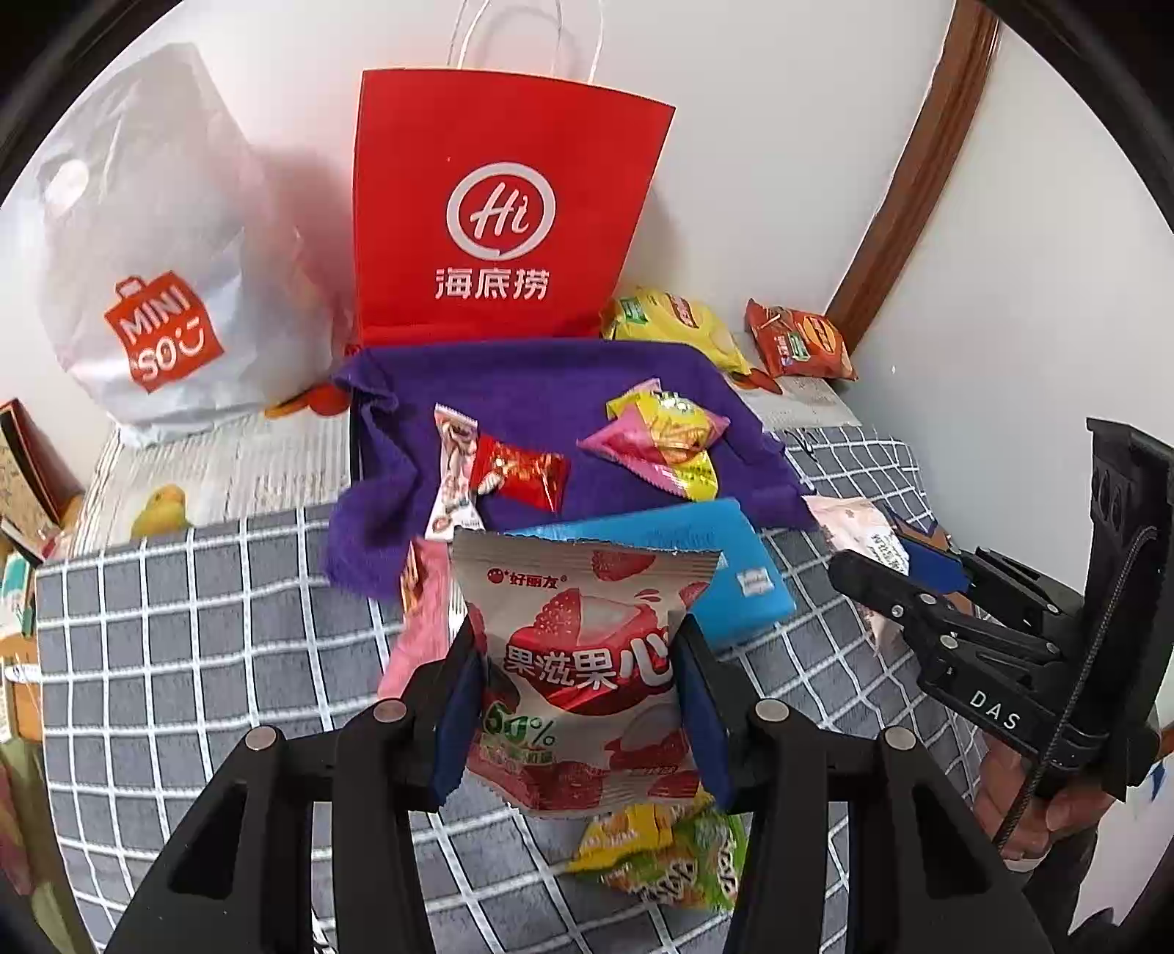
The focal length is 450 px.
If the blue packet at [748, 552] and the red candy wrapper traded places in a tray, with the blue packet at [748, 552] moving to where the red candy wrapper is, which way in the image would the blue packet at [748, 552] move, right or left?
left
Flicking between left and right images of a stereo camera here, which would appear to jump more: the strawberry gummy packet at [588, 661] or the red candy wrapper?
the strawberry gummy packet
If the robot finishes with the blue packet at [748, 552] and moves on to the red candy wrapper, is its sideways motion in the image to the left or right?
left
